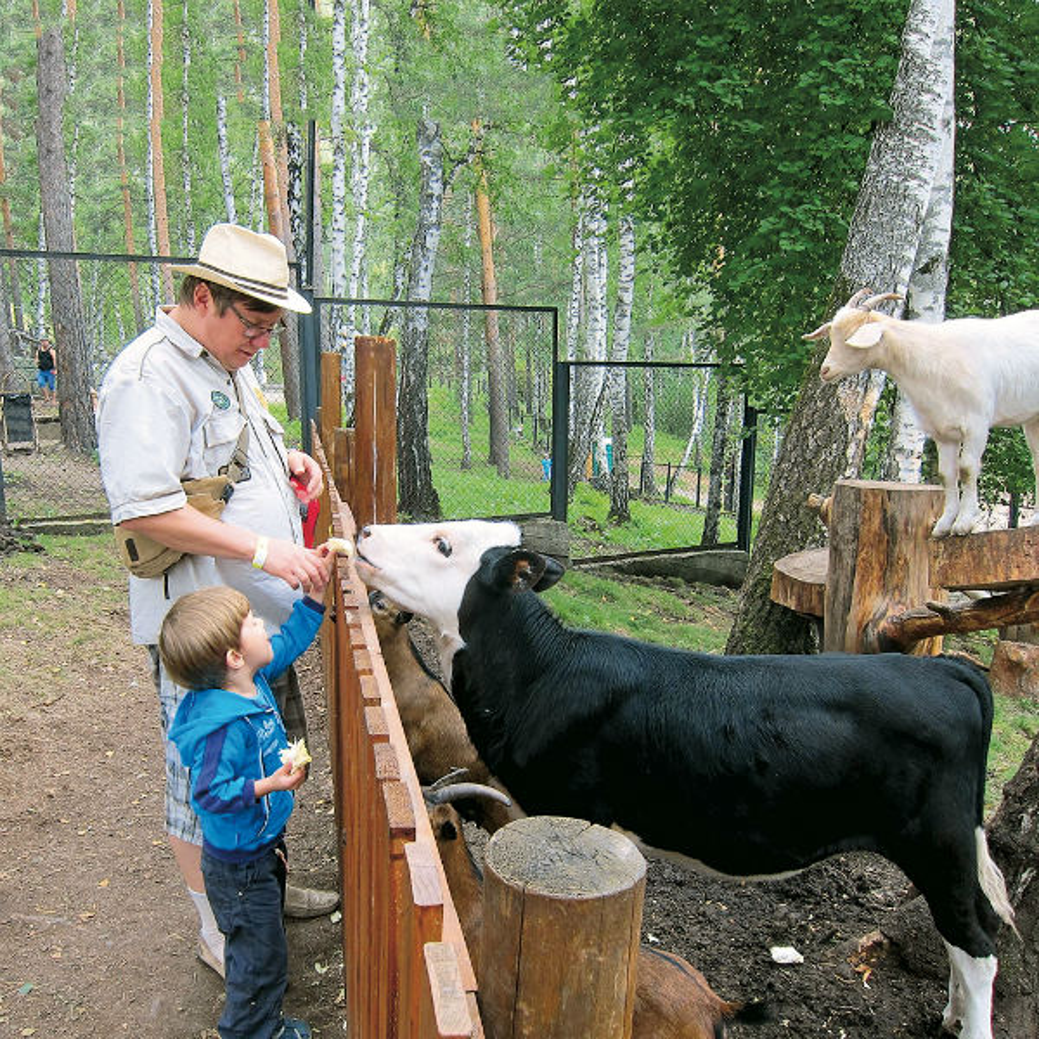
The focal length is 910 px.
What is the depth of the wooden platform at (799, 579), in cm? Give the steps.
Opposite edges: (818, 548), (818, 618)
True size ~ 30.1 cm
Size in pixels = 618 - 548 = 70 px
Distance = focal length * true size / size in pixels = 910 * 30.1 / 70 = 391.3 cm
